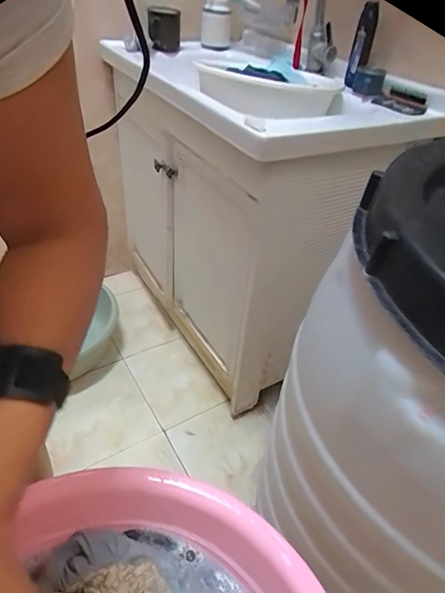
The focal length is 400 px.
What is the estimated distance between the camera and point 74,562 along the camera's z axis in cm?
40.9

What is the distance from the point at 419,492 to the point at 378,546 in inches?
4.71

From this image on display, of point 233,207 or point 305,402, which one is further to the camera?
point 233,207

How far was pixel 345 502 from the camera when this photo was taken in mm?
474

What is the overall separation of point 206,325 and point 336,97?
628 millimetres

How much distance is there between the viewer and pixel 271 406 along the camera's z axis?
118.3 centimetres

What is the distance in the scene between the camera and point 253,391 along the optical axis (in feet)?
3.649

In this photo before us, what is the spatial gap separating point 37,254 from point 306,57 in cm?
87.3

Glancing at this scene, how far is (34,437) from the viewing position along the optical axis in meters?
0.265

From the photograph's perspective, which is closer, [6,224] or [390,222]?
[6,224]

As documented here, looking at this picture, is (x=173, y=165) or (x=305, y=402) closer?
(x=305, y=402)

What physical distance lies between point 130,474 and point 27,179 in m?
0.325

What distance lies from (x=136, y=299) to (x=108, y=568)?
1.038 metres

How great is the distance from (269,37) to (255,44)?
0.058 meters

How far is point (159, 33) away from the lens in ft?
3.449

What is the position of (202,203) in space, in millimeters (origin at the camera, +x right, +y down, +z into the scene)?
(-44, -207, 907)

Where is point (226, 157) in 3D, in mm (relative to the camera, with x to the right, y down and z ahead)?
(7, -262, 769)

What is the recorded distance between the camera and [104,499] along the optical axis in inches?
17.32

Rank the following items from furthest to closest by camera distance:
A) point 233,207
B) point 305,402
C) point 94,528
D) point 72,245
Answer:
1. point 233,207
2. point 305,402
3. point 94,528
4. point 72,245

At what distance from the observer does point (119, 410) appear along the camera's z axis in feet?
3.730

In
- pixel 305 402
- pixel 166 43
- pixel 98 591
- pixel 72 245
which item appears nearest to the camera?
pixel 72 245

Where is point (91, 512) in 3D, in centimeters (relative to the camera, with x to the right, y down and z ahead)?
(-14.4, 23.7, 43.6)

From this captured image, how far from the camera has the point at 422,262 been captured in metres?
0.353
